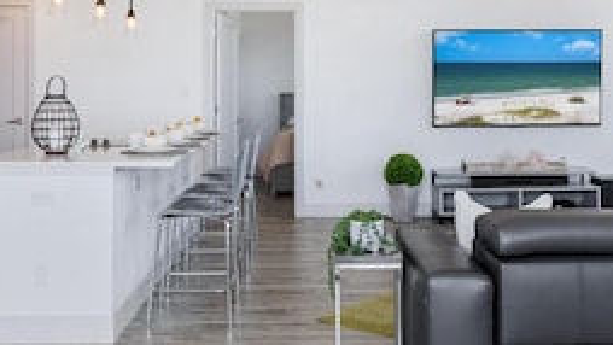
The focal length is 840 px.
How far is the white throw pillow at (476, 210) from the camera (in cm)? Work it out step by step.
Edges: (453, 203), (554, 206)
Physical size ~ 38.8 cm
Apparent size = sqrt((554 - 453)**2 + (206 - 203)**2) = 101 px
Distance = focal length * physical size / apparent size = 840 * 38.8 / 101 = 322.7 cm
